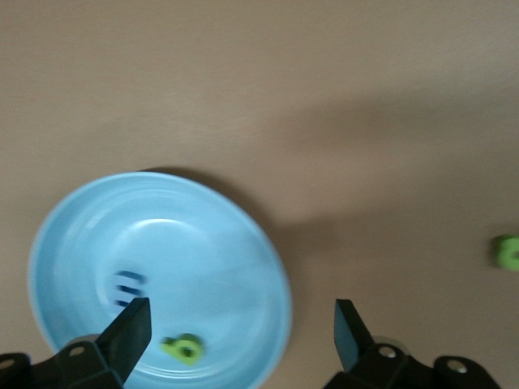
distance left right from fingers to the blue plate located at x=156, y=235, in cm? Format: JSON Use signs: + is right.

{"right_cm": -7.1}

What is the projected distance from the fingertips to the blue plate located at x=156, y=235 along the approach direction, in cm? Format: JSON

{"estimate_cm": 8.0}

